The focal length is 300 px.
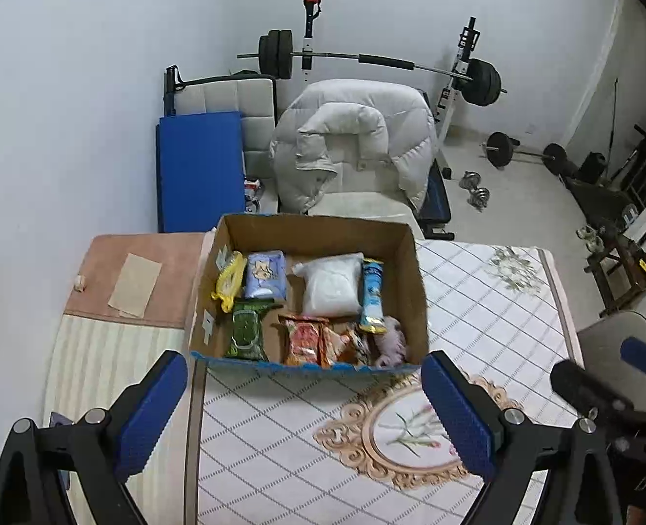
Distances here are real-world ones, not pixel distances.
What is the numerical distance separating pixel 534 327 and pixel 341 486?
1.676 ft

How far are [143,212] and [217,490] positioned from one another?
81.6 cm

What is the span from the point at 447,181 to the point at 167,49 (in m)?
1.79

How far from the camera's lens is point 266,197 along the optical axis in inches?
42.57

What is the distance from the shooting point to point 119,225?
685 millimetres

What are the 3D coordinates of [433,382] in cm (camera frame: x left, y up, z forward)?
(-4.1, -4.3, 9.8)

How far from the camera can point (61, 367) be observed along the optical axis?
1.316 feet

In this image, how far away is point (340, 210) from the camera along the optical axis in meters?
1.07

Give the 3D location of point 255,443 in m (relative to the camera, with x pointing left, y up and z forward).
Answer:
(0.100, -0.281, 0.396)

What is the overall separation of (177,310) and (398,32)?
2.04 meters

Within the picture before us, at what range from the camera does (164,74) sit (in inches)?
30.86

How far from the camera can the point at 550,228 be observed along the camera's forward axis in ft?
5.74

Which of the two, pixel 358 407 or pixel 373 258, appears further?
pixel 373 258

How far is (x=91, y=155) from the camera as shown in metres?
0.52

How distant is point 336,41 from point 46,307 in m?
2.04

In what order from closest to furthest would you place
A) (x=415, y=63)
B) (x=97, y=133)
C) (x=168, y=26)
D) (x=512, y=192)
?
(x=97, y=133) → (x=168, y=26) → (x=415, y=63) → (x=512, y=192)

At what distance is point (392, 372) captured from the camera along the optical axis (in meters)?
0.40

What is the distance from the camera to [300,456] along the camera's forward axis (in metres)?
0.39

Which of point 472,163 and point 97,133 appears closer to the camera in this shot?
point 97,133

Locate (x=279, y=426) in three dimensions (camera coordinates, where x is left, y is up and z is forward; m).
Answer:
(0.064, -0.256, 0.415)

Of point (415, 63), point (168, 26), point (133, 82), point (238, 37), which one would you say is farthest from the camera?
point (415, 63)

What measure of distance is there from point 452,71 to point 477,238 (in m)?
1.11

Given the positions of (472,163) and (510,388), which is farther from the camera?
(472,163)
